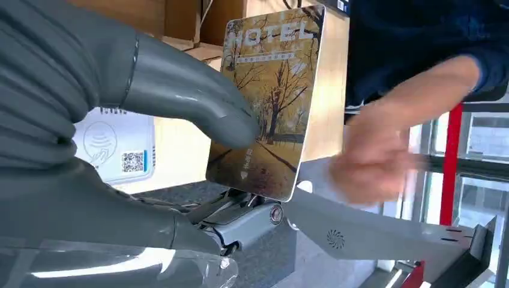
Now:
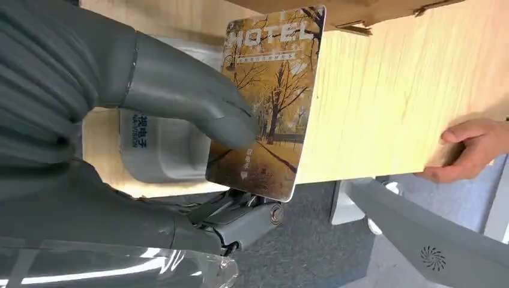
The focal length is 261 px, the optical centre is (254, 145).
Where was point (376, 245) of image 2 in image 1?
[298, 240]
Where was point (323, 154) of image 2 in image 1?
[186, 161]
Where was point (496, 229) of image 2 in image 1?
[390, 207]
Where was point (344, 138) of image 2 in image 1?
[203, 147]
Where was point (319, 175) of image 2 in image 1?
[186, 178]
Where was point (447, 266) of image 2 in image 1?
[345, 243]
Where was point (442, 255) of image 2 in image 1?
[341, 234]
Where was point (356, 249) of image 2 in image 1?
[282, 247]
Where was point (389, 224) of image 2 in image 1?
[303, 218]
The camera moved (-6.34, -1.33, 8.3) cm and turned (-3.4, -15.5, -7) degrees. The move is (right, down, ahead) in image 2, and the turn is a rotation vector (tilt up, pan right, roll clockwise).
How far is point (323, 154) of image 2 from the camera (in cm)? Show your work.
In image 1: (186, 161)
Lens distortion: small
Corrected for the turn = (186, 161) rotated by (3.4, 15.5, 7) degrees = (258, 141)
Shift in x = 258 - 323 = -65 px
Pixels from centre = 258 - 254 = 4 px
Depth = (focal length * move right - pixels from centre * move ahead) / shift = (261 * (-6.34) - 4 * 8.3) / (-65) = (-1654.74 - 33.2) / (-65) = -1687.94 / (-65) = 26.0 cm
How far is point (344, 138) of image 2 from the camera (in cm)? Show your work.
In image 1: (203, 147)
Lens distortion: small
Corrected for the turn = (203, 147) rotated by (3.4, 15.5, 7) degrees = (275, 130)
Shift in x = 275 - 344 = -69 px
Pixels from centre = 275 - 254 = 21 px
Depth = (focal length * move right - pixels from centre * move ahead) / shift = (261 * (-6.34) - 21 * 8.3) / (-69) = (-1654.74 - 174.3) / (-69) = -1829.04 / (-69) = 26.5 cm
